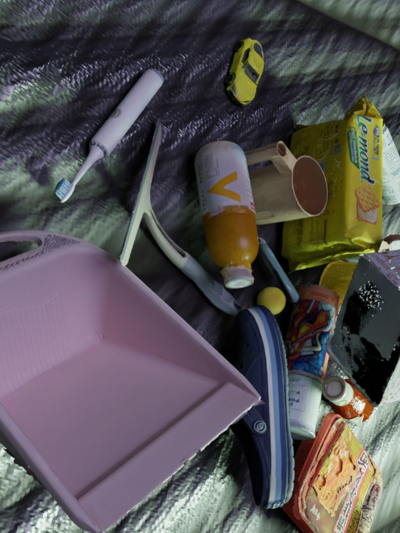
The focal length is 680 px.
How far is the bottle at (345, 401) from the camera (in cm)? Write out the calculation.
Edge pixels: (326, 378), (365, 420)
Actual size parallel to the image plane ≈ 8.5 cm
Apparent size = √((365 - 326)² + (420 - 378)²) = 57 px
Distance = focal length × actual size / apparent size = 680 × 8.5 / 57 = 101.4 cm
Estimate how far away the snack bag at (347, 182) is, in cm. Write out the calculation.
Edge pixels: (358, 100), (356, 259)
Actual size parallel to the image plane ≈ 23.5 cm
Apparent size = √((358 - 356)² + (259 - 100)²) = 159 px
Distance = focal length × actual size / apparent size = 680 × 23.5 / 159 = 100.5 cm
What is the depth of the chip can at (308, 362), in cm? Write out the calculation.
Edge pixels: (320, 285), (292, 437)
Actual size parallel to the image plane ≈ 22.3 cm
Apparent size = √((320 - 292)² + (437 - 285)²) = 155 px
Distance = focal length × actual size / apparent size = 680 × 22.3 / 155 = 97.8 cm
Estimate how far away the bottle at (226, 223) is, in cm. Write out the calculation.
Edge pixels: (218, 140), (241, 288)
Actual size parallel to the image plane ≈ 19.0 cm
Apparent size = √((241 - 218)² + (288 - 140)²) = 150 px
Distance = focal length × actual size / apparent size = 680 × 19.0 / 150 = 86.1 cm
